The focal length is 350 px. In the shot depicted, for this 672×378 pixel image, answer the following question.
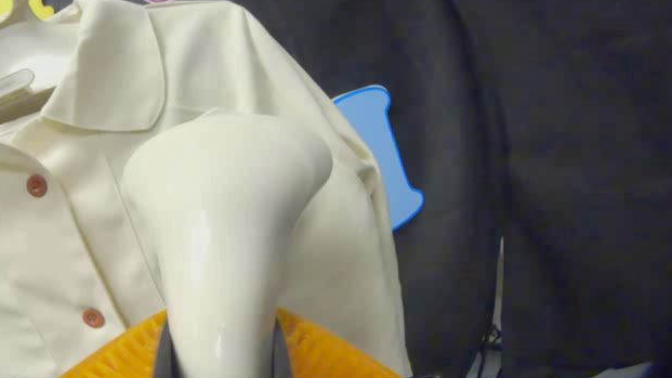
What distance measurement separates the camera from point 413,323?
68.6 cm

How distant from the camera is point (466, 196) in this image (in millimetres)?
701

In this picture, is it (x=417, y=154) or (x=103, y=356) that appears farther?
(x=417, y=154)

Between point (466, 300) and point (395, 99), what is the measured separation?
518 millimetres

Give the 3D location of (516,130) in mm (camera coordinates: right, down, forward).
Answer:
(409, -130, 700)

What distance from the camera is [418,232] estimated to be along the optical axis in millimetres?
687

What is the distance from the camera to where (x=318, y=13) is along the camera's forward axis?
0.673m

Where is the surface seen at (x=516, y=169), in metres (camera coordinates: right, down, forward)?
(0.409, -0.038, 0.713)

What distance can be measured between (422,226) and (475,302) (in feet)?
0.858

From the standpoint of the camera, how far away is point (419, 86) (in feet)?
2.400

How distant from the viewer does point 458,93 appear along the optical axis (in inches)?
27.95

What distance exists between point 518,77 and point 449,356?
2.333ft

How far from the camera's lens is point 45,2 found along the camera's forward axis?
38.5cm

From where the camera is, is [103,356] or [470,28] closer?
[103,356]

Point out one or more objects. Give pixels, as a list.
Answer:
- black cloth wall (554, 85)
- garment steamer (224, 236)

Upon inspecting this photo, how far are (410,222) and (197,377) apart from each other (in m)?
0.619

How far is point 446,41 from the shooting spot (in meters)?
0.713
